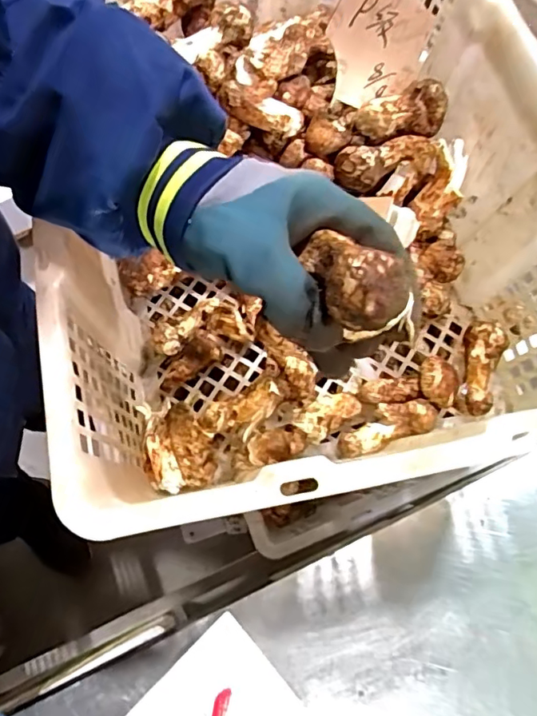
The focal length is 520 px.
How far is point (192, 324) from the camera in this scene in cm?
43.5

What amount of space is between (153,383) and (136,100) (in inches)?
10.11

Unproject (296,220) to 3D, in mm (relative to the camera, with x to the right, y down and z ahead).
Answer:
(12, -68, 247)

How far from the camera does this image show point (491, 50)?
397 mm

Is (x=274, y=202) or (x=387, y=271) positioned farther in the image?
(x=274, y=202)

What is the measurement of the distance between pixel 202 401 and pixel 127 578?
0.813 m

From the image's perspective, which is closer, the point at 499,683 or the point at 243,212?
the point at 243,212

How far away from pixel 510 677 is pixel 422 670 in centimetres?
6.3

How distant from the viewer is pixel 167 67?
9.22 inches

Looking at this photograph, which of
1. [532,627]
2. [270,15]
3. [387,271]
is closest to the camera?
[387,271]

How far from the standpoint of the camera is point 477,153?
43.2 cm

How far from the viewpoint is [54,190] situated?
0.240 meters

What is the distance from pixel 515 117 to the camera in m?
0.390

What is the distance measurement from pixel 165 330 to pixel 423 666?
320 millimetres

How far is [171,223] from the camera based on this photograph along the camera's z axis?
24.7 centimetres

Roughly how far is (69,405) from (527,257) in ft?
1.125

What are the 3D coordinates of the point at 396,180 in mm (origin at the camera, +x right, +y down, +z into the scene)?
(110, -160, 455)

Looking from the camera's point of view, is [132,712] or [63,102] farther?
[132,712]

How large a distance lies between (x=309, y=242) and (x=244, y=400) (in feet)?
0.611

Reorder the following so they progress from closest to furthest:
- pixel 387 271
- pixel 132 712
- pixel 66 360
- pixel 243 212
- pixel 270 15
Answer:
pixel 387 271
pixel 243 212
pixel 66 360
pixel 132 712
pixel 270 15

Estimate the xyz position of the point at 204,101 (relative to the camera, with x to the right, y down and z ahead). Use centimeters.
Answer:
(-3.3, -12.9, 24.6)

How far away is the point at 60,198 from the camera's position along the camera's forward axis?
243 millimetres

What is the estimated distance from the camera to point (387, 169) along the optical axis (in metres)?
0.450
